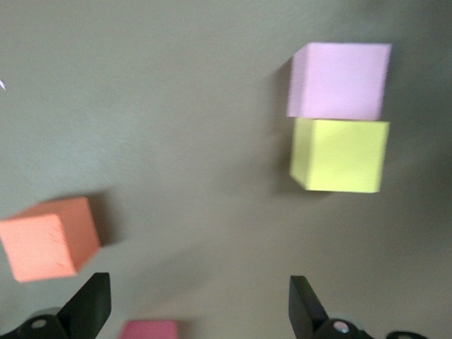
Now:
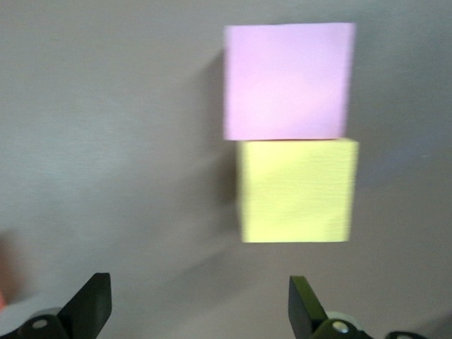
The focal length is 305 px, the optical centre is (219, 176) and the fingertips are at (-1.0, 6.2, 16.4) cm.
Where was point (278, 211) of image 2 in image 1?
[331, 168]
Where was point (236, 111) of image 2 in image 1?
[309, 98]
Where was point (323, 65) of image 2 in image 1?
[368, 71]
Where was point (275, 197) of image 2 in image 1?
[330, 158]
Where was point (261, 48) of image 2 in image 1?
[328, 57]
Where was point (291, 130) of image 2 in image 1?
[344, 113]
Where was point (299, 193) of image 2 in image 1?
[346, 156]
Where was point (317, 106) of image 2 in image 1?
[363, 98]
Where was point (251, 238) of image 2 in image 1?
[311, 186]
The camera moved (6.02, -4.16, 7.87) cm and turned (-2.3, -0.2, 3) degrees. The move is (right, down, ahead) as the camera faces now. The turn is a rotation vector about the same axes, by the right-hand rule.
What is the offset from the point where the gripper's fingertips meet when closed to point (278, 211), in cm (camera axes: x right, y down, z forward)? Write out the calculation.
In image 1: (331, 168)
Lens distortion: small
Corrected for the turn = (331, 168) rotated by (2.3, 0.2, -3) degrees = (332, 150)
Shift in y = 150 - 211 = -61 px
Pixels from centre = 150 - 176 = -26 px
Depth = (focal length * move down - pixels from centre * move ahead) / shift = (305 * (-4.16) - (-26) * 7.87) / (-61) = (-1268.8 - (-204.62)) / (-61) = -1064.18 / (-61) = 17.4 cm
Right of the camera = (x - centre x) * depth / focal length = (278 - 219) * 17.4 / 305 = 3.4 cm
Down from the camera = (y - centre y) * depth / focal length = (211 - 176) * 17.4 / 305 = 2.0 cm
From the fingertips = (right, down, depth) - fingertips = (3.4, 2.0, 17.4) - (-1.0, 6.2, 16.4) = (4.4, -4.2, 1.0) cm
If I closed now, would that point be between the fingertips? no
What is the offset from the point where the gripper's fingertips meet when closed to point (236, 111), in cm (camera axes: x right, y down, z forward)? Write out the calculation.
In image 1: (309, 98)
Lens distortion: small
Corrected for the turn = (309, 98) rotated by (2.3, 0.2, -3) degrees = (307, 80)
Shift in x = 307 - 236 = 71 px
Pixels from centre = 307 - 219 = 88 px
Depth = (focal length * move right - pixels from centre * move ahead) / shift = (305 * 6.02 - 88 * 7.87) / 71 = (1836.1 - 692.56) / 71 = 1143.54 / 71 = 16.1 cm
Right of the camera = (x - centre x) * depth / focal length = (236 - 219) * 16.1 / 305 = 0.9 cm
Down from the camera = (y - centre y) * depth / focal length = (111 - 176) * 16.1 / 305 = -3.4 cm
From the fingertips = (right, down, depth) - fingertips = (0.9, -3.4, 16.1) - (-1.0, 6.2, 16.4) = (1.9, -9.6, -0.3) cm
If I closed now, would that point be between the fingertips? no
